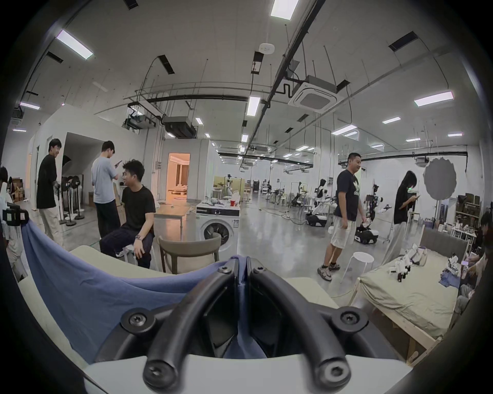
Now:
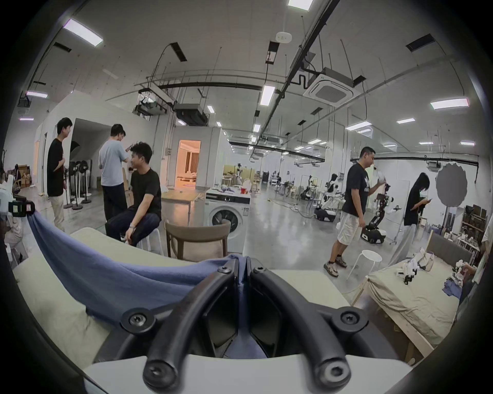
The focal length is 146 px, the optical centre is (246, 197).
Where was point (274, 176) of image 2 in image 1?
[264, 185]
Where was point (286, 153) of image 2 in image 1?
[275, 161]
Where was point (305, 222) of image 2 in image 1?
[298, 228]
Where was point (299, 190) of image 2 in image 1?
[290, 197]
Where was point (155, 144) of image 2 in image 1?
[145, 157]
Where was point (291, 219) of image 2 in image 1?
[283, 227]
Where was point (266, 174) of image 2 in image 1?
[257, 183]
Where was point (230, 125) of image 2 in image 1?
[218, 136]
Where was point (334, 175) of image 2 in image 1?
[323, 181]
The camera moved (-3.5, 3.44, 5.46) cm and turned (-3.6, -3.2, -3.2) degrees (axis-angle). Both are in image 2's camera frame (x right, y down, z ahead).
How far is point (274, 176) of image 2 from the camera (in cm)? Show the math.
Same point in image 1: (264, 185)
Lens distortion: small
Without the rotation = (264, 185) rotated by (3.6, 3.2, 3.2) degrees = (273, 177)
Shift in x = 273 − 274 = -1 px, too small to triangulate
Depth ≈ 770.7 cm
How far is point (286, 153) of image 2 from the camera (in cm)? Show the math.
Same point in image 1: (275, 161)
Lens distortion: small
Without the rotation = (275, 161) rotated by (3.6, 3.2, 3.2) degrees = (286, 153)
Shift in x = 286 − 286 = 0 px, too small to triangulate
Depth ≈ 746.3 cm
